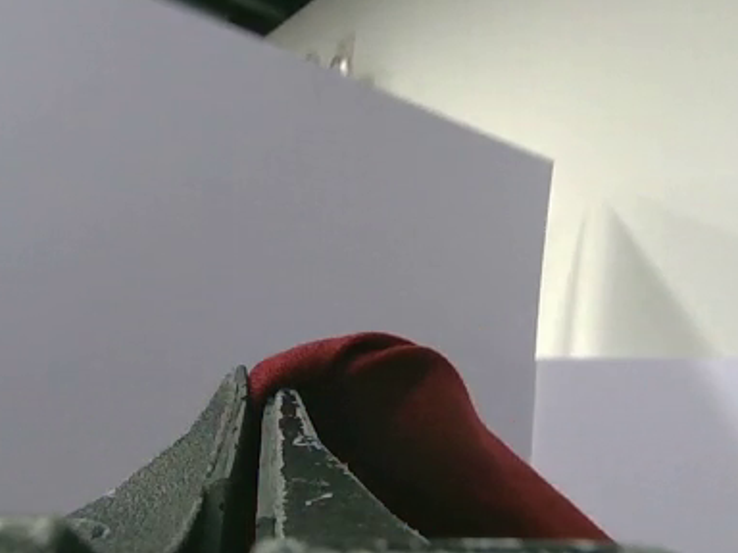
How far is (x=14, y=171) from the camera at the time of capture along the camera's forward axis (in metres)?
0.733

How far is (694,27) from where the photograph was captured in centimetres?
121.7

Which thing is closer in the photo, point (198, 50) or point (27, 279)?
point (27, 279)

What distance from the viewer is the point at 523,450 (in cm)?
116.2

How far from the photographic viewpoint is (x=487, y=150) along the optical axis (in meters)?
1.174

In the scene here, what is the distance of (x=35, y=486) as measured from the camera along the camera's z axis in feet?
2.369

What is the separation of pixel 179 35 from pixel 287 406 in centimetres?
82.2

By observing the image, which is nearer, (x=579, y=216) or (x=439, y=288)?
(x=439, y=288)

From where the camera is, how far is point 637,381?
108.6 centimetres

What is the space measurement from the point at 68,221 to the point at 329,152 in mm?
359

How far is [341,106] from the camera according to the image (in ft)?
3.292

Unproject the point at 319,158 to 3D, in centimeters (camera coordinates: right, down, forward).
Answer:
(-6.5, -15.1, 97.4)

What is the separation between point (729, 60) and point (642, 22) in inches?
7.65

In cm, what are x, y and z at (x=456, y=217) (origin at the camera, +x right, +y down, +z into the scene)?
(12.5, -8.5, 112.3)

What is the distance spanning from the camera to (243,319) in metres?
0.887

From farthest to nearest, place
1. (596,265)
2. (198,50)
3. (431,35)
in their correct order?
(431,35)
(596,265)
(198,50)

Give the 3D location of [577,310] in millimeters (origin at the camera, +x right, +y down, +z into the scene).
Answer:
(328, 55, 1233)

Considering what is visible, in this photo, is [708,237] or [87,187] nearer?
[87,187]

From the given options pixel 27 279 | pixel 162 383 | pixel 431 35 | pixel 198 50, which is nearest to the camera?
pixel 27 279

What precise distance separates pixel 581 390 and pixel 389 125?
48.4 cm

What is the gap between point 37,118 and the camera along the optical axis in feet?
2.460

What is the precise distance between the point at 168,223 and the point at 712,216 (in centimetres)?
75.6

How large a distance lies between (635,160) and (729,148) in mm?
151
